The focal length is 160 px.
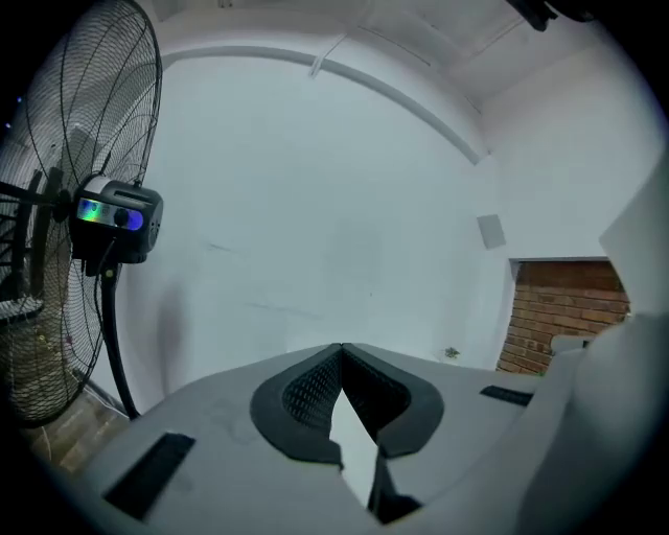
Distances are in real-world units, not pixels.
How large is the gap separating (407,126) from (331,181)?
0.596 metres

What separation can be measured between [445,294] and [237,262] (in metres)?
0.879

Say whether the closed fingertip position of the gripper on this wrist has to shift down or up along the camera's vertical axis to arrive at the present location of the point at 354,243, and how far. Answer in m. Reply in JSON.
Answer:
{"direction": "up", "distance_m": 0.136}

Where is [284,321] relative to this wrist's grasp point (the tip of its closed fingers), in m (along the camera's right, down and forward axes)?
(-0.174, 0.115, 0.359)

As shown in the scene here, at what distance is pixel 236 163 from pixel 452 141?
122.6 centimetres

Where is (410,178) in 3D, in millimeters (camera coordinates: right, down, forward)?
(326, -405, 618)

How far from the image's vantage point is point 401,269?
59.8 cm

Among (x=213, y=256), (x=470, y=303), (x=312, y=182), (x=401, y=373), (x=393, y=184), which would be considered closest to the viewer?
(x=401, y=373)

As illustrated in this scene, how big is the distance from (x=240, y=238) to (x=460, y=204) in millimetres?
1073

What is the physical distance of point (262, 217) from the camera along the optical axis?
448 millimetres

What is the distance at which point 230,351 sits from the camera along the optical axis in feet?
1.361

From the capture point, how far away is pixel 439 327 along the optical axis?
673 millimetres

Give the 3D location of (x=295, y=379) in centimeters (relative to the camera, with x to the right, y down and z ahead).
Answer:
(-1.9, 5.1, 6.2)

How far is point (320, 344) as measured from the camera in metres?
0.503

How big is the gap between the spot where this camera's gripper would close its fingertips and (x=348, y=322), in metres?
0.445

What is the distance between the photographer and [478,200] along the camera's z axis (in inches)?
31.70

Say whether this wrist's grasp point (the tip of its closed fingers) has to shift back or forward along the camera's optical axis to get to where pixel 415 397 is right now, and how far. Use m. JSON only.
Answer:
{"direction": "back", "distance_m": 0.062}

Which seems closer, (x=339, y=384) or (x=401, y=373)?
(x=401, y=373)

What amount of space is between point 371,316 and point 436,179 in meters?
0.751

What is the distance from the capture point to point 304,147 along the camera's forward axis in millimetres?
480

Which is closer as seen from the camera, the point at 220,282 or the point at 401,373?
the point at 401,373

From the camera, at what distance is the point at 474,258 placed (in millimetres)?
765

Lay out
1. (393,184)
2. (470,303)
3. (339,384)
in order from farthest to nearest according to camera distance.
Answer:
(470,303) → (393,184) → (339,384)

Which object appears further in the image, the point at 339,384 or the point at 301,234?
the point at 301,234

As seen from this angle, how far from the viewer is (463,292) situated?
730 millimetres

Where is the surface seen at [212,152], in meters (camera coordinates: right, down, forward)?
(-0.429, -0.399, 0.384)

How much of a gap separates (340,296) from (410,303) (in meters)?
0.310
